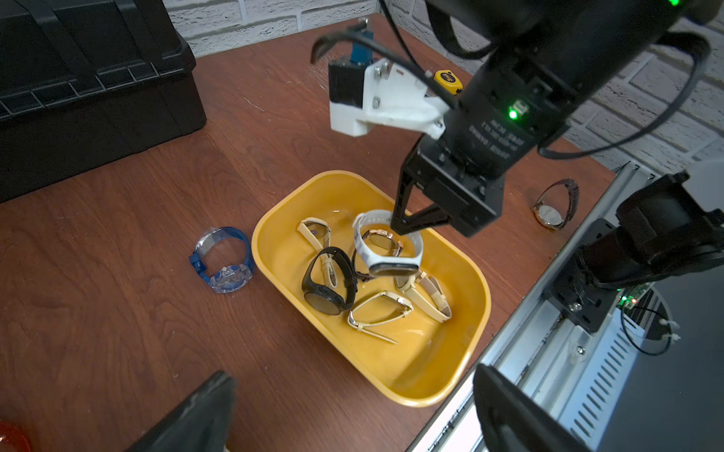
The sideways direction that takes the gripper toward the storage box near x=391, y=395 is right.
Relative to the black motor housing near x=498, y=144, the gripper is on the left.
best vertical move in the frame to get away from the storage box near x=391, y=395: up
